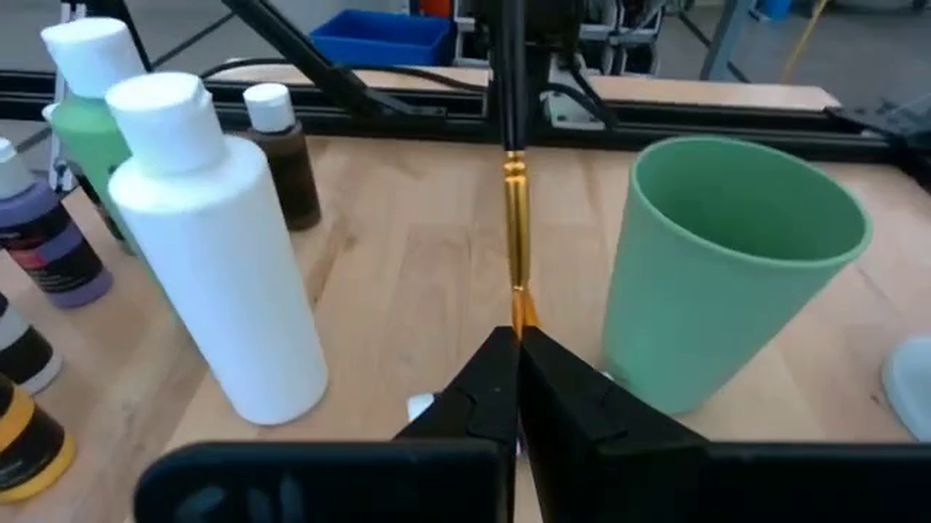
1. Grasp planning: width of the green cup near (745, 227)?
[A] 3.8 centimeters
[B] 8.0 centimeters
B
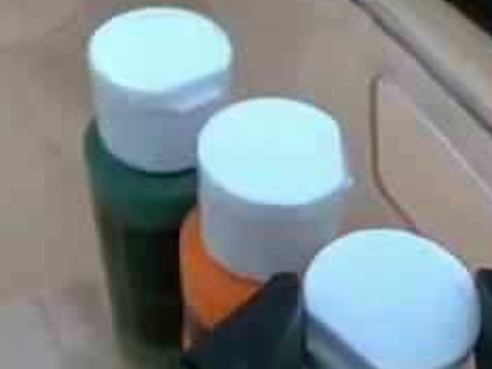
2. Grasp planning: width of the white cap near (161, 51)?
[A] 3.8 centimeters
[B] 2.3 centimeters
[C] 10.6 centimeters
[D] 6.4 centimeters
B
